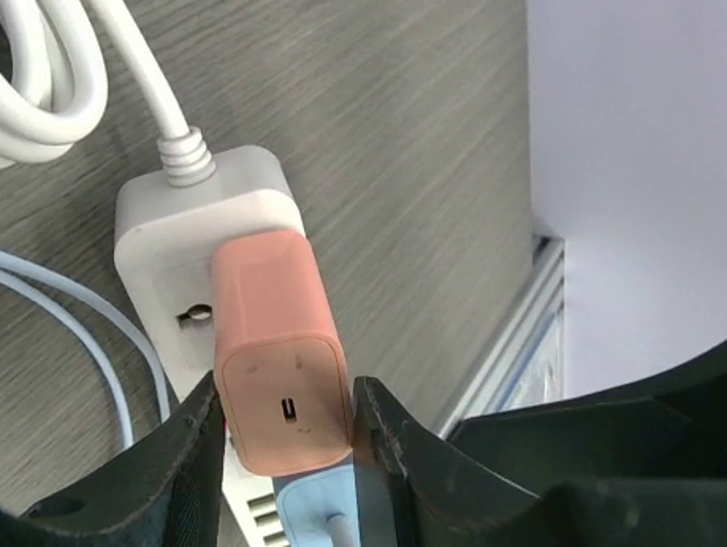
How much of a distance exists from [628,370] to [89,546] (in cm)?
64.8

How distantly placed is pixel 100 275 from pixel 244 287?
0.212ft

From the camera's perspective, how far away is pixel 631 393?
211 millimetres

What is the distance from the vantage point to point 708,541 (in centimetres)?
3.4

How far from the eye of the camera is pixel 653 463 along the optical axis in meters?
0.209

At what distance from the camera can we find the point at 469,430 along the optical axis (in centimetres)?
22.1

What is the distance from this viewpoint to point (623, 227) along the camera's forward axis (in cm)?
53.9

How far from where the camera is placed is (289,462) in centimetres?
13.5

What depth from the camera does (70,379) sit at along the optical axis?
173 millimetres

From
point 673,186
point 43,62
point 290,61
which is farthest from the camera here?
point 673,186

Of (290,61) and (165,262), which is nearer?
(165,262)

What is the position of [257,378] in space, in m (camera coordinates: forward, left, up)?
(0.124, 0.022, -0.021)

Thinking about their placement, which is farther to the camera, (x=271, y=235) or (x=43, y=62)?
(x=271, y=235)

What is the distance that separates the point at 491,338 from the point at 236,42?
33.0cm

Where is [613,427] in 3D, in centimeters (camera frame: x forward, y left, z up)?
(20.9, -8.2, -5.0)

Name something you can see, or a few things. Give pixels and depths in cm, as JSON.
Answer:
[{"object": "blue plug", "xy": [314, 531], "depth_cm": 15.6}, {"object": "white power strip", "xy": [163, 238], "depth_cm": 15.1}, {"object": "pink plug", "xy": [274, 317], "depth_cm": 12.6}]

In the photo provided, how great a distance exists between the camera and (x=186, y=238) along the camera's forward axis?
0.500ft

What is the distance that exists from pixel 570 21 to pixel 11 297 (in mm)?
425
